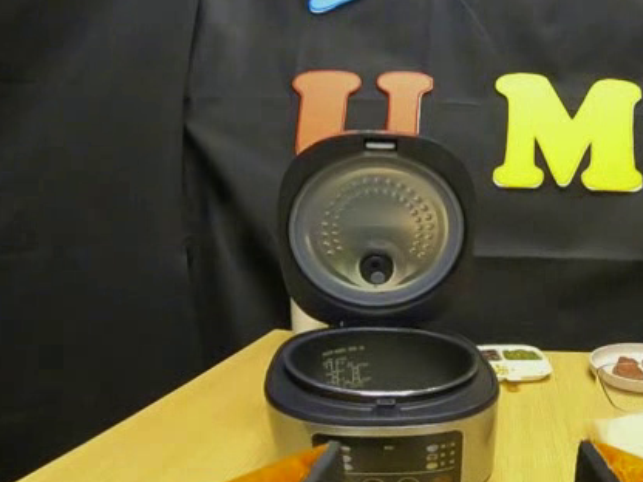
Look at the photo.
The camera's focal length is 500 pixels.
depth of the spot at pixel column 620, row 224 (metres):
0.941
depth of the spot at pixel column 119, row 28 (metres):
0.927
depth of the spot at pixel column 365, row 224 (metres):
0.547
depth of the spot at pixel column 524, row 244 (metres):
1.000
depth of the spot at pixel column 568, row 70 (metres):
0.953
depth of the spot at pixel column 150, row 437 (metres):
0.568
